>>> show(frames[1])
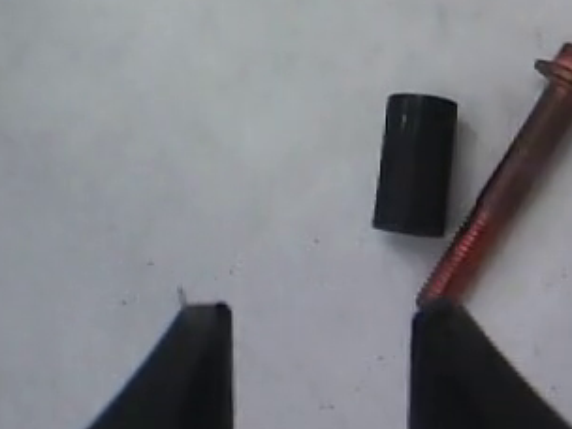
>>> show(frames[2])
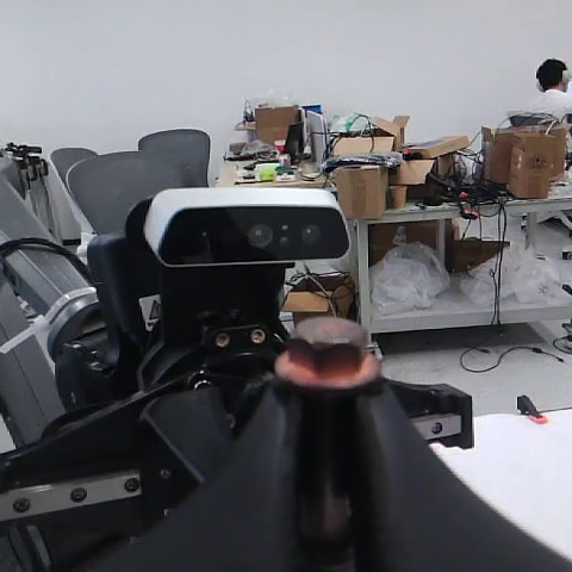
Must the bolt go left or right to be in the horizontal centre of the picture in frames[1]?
left
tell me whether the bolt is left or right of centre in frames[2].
left
